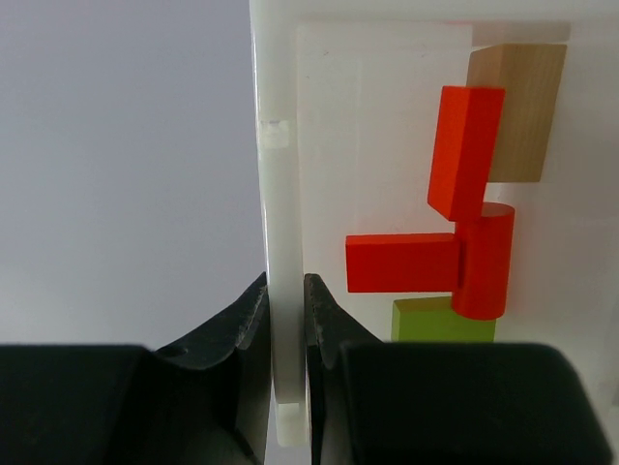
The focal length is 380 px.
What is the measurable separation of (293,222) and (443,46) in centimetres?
12.2

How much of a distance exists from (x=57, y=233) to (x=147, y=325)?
0.14 metres

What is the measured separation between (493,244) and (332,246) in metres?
0.08

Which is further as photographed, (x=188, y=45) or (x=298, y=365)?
(x=188, y=45)

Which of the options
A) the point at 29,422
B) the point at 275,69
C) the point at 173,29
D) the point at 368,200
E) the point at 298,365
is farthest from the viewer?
the point at 173,29

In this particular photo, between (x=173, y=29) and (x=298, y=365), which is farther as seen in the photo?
(x=173, y=29)

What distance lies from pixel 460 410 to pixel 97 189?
17.83 inches

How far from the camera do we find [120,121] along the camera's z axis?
0.39m

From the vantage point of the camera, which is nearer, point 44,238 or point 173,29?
point 173,29

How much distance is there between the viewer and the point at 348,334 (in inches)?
3.37

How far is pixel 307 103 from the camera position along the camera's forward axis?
0.17 metres

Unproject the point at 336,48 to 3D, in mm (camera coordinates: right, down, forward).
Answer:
(13, -84, 166)

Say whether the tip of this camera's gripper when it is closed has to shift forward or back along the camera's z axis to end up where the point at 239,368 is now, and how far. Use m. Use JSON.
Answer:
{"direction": "back", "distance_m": 0.080}

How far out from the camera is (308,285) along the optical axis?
12.7cm

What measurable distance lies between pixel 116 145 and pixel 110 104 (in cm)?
4.2

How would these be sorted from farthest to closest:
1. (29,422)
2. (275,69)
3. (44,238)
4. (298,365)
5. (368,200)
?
(44,238) > (368,200) > (298,365) > (275,69) > (29,422)

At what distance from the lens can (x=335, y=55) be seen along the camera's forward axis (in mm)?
167

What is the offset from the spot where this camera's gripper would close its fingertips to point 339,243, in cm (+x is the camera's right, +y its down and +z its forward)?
(2.4, -1.4, 5.0)

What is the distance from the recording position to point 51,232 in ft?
1.39

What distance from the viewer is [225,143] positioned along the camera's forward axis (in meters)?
0.39

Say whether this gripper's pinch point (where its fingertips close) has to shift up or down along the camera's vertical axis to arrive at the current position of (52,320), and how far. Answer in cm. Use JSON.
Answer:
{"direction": "down", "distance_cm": 8.2}

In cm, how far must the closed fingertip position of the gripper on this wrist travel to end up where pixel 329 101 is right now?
8.4

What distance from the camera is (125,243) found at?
0.42 metres

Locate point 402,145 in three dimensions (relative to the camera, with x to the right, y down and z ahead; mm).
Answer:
(47, -44, 181)

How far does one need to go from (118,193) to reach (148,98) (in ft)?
0.35

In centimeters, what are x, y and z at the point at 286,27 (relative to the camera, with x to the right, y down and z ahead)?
(-0.5, -5.2, 9.2)

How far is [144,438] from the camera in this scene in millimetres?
38
